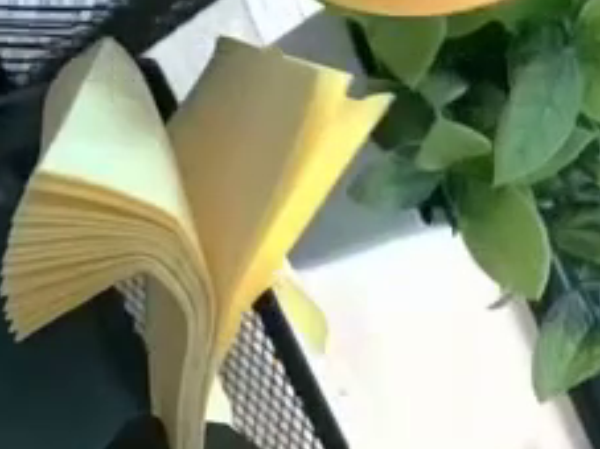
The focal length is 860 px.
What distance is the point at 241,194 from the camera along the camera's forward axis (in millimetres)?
98

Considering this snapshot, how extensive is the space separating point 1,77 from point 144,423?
148 millimetres

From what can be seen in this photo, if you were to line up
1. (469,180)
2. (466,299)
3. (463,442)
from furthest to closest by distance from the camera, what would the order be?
(466,299), (463,442), (469,180)

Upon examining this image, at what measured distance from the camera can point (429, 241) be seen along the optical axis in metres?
0.402

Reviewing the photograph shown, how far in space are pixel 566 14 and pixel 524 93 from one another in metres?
0.018

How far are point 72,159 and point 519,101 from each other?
0.373 feet

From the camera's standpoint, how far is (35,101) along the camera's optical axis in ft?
0.547

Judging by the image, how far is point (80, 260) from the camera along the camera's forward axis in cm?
9.4

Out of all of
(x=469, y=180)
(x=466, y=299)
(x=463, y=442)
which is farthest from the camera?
(x=466, y=299)

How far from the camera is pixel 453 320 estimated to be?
39.4cm

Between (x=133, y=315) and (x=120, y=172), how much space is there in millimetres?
141

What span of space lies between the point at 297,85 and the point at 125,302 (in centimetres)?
13.9

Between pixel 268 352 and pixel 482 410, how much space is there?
0.206 m

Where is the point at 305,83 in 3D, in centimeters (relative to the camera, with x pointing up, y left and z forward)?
(1.6, 0.0, 10.1)

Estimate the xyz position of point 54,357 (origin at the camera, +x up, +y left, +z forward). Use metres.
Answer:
(-0.033, 0.060, 0.204)

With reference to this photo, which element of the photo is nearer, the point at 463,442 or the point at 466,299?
the point at 463,442

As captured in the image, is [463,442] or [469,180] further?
[463,442]

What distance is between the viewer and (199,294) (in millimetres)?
93

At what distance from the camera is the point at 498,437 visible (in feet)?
1.278

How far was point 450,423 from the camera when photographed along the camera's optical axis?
0.361 m

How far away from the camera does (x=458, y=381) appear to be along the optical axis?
37.9 centimetres

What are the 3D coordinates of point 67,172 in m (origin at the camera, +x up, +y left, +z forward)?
(0.006, 0.024, 0.088)
